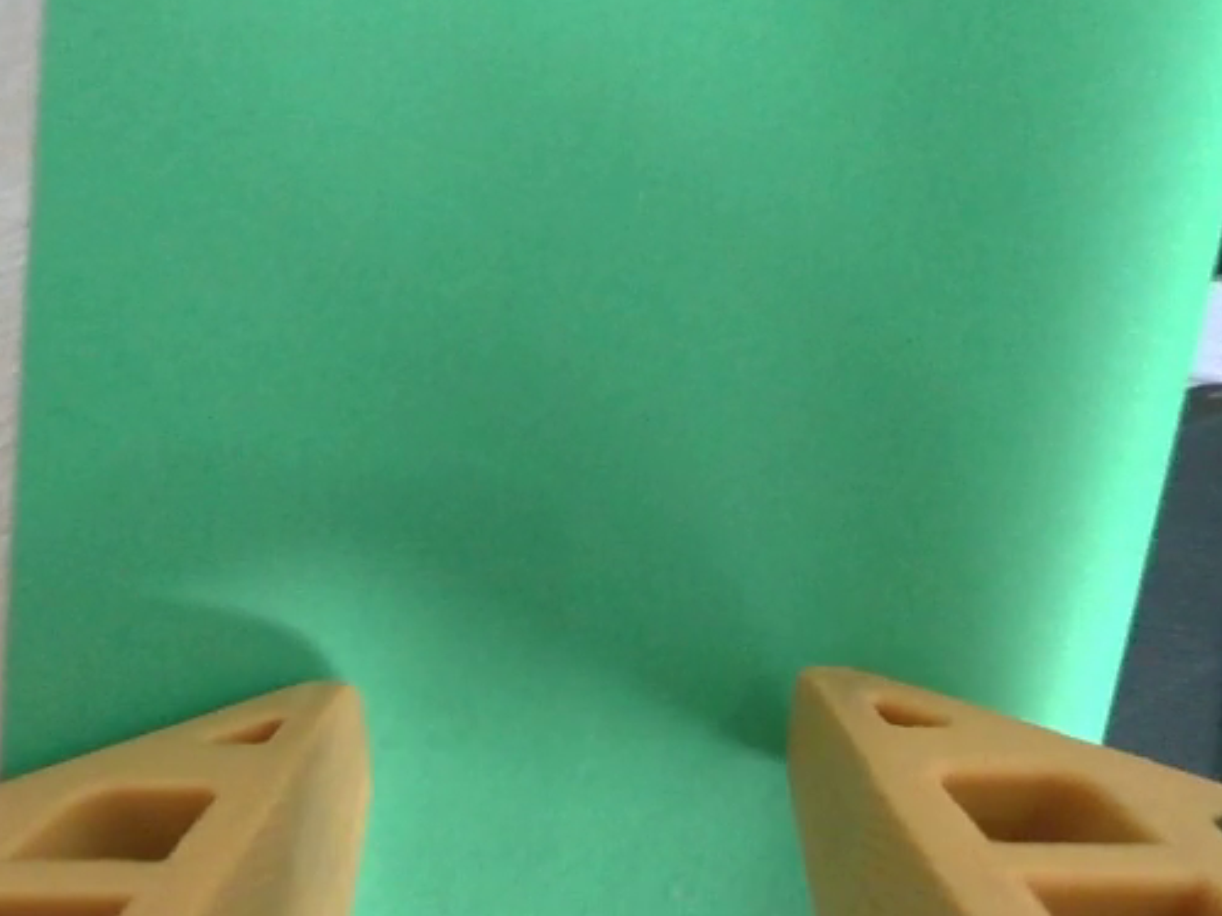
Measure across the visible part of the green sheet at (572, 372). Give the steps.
Real size ≈ 10.0 cm
Edges: (28, 368), (1184, 378)
Size in the image = √((1184 - 28)² + (378 - 368)²) = 1156 px
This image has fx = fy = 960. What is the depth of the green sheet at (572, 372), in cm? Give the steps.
Depth = focal length · real size / size in the image = 960 · 10.0 / 1156 = 8.3 cm
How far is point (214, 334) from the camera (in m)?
0.07
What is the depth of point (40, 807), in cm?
6.8
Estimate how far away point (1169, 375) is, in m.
0.09
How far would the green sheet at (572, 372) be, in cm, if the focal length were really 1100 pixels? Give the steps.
Depth = focal length · real size / size in the image = 1100 · 10.0 / 1156 = 9.5 cm
